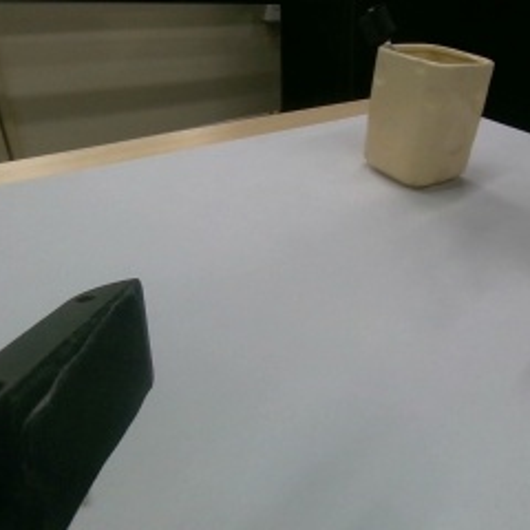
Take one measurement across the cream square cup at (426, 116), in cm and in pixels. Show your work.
True size ≈ 9.8 cm
Edge pixels: (368, 103), (476, 127)
Apparent size = √((476 - 368)² + (127 - 103)²) = 111 px
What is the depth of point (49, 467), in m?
0.062
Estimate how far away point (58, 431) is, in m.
0.064
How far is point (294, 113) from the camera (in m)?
0.658
